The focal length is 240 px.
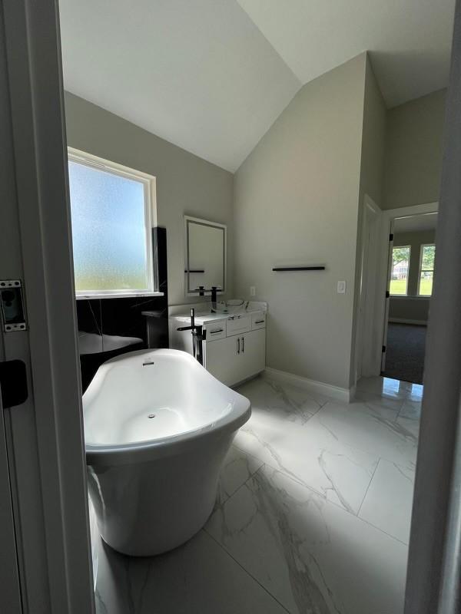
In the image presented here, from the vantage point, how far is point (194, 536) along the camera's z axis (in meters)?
1.12

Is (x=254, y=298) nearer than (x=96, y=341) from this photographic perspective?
No

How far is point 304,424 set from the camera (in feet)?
6.56

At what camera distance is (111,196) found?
6.77 ft

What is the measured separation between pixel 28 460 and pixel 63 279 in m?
0.40

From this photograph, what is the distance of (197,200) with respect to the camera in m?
2.66

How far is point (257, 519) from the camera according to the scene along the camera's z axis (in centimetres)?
121

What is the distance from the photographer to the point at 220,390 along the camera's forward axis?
4.48 ft

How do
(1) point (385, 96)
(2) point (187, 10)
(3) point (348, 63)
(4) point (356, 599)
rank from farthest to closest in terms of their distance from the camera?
(1) point (385, 96), (3) point (348, 63), (2) point (187, 10), (4) point (356, 599)

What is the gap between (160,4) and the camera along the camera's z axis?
1540 mm

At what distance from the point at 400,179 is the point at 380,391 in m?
2.34

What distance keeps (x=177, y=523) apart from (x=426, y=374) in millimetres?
1210

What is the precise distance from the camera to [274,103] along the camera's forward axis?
247 centimetres

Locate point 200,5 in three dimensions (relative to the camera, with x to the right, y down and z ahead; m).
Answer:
(-0.20, -2.03, 1.63)

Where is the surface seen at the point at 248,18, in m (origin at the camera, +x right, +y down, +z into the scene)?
(0.13, -2.16, 1.80)

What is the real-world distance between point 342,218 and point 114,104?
2.13 m

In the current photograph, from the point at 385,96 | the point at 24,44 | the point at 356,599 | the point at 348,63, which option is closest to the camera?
the point at 24,44

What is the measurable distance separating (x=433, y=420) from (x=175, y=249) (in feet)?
7.96

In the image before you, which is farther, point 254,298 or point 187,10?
point 254,298

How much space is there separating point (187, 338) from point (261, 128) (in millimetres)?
2415

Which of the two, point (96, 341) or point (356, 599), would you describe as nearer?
point (356, 599)

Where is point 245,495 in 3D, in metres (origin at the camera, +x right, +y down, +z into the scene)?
(0.08, 1.05, 1.34)

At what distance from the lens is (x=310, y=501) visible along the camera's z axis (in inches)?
51.6
